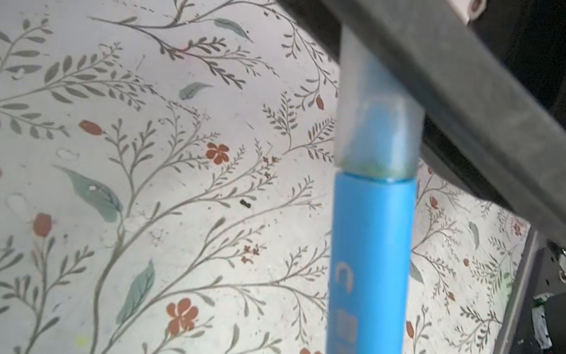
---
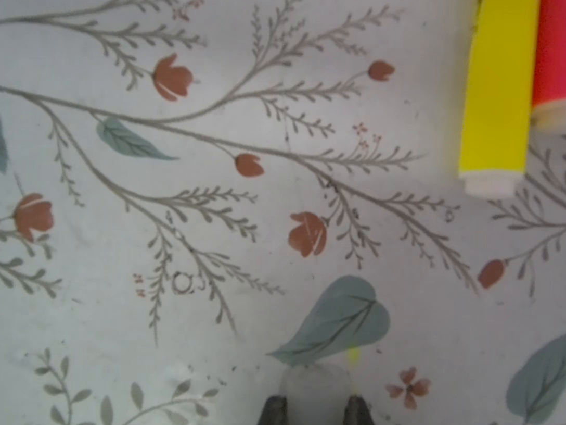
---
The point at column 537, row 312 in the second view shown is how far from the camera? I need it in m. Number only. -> 0.091
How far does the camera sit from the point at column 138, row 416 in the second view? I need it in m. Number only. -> 0.102
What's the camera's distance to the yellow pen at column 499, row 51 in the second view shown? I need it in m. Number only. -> 0.082
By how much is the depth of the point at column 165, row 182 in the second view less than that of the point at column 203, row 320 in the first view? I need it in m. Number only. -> 0.103
